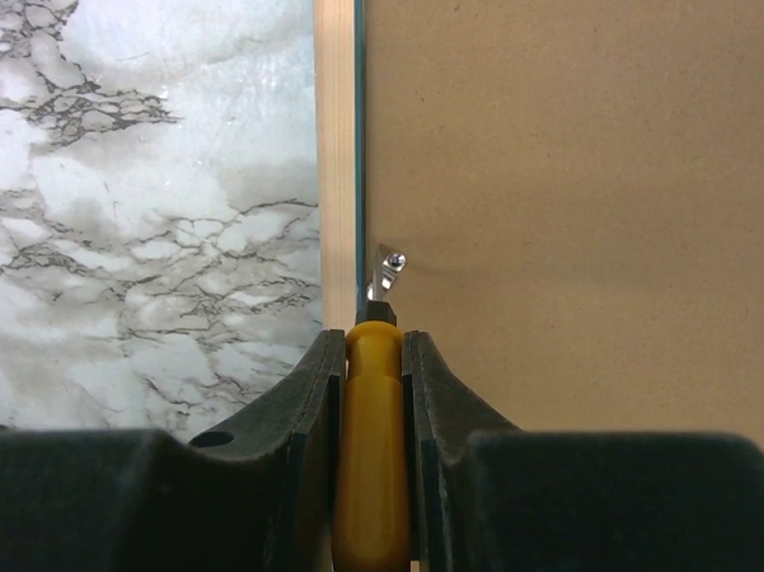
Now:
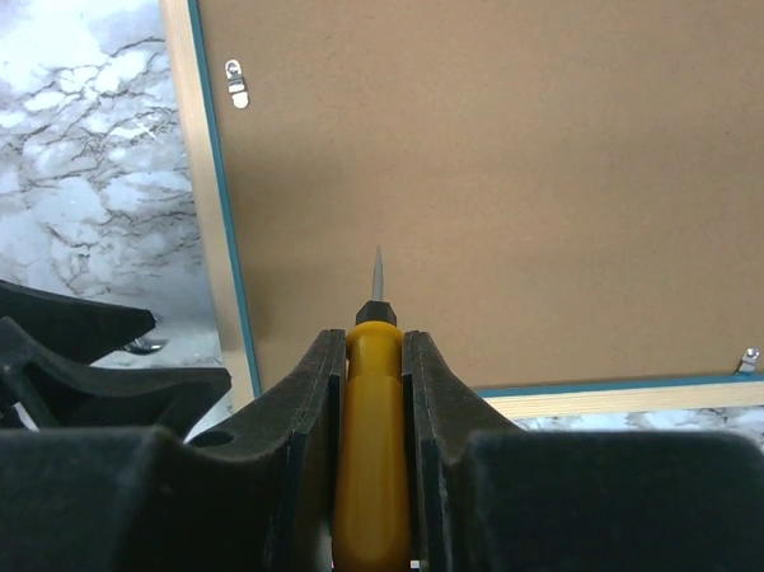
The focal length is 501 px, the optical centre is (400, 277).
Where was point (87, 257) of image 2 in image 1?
[186, 415]
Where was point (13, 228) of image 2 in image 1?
[107, 372]
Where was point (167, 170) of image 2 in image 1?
[290, 346]
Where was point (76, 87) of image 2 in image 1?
[195, 240]
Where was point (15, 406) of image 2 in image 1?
out of view
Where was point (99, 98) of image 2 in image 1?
[221, 257]
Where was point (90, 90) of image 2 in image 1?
[211, 247]
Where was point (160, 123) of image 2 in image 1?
[290, 296]
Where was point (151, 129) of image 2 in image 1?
[279, 299]
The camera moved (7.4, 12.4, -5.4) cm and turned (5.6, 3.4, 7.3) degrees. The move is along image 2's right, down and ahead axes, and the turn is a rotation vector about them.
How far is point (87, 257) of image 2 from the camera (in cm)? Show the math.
Match in image 1: (186, 415)
Lens distortion: small
With the camera's turn undone = (186, 415) rotated by (-5.6, -3.4, -7.3) degrees = (165, 504)
Shift in y = 504 − 257 = 247 px
Pixels from centre = 504 − 277 = 227 px
Depth = (focal length × move down − pixels from centre × move ahead) ÷ shift = (501 × 12.4 − 227 × (-5.4)) ÷ 247 = (6212.4 − (-1225.8)) ÷ 247 = 7438.2 ÷ 247 = 30.1 cm
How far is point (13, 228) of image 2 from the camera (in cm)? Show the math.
Match in image 1: (107, 372)
Lens distortion: small
With the camera's turn undone = (107, 372) rotated by (-5.6, -3.4, -7.3) degrees = (75, 470)
Shift in y = 470 − 228 = 242 px
Pixels from centre = 470 − 277 = 193 px
Depth = (focal length × move down − pixels from centre × move ahead) ÷ shift = (501 × 12.4 − 193 × (-5.4)) ÷ 242 = (6212.4 − (-1042.2)) ÷ 242 = 7254.6 ÷ 242 = 30.0 cm
